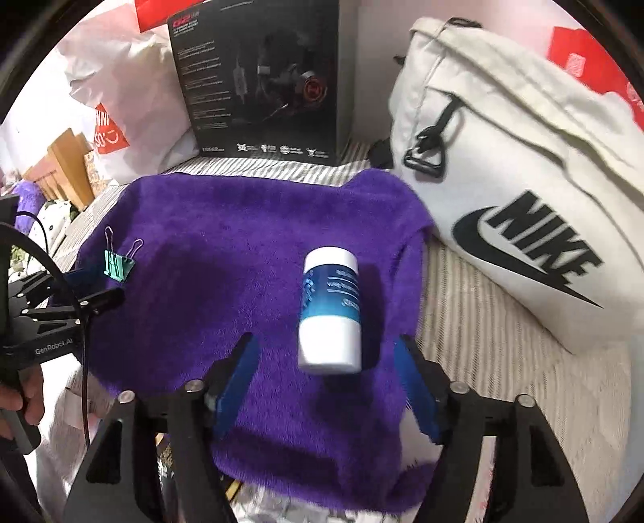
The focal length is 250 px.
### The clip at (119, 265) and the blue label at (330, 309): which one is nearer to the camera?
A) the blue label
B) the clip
A

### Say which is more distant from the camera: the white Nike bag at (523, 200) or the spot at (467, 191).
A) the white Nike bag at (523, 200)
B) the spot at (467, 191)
B

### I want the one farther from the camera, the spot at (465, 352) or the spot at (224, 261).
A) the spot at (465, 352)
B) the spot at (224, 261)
B

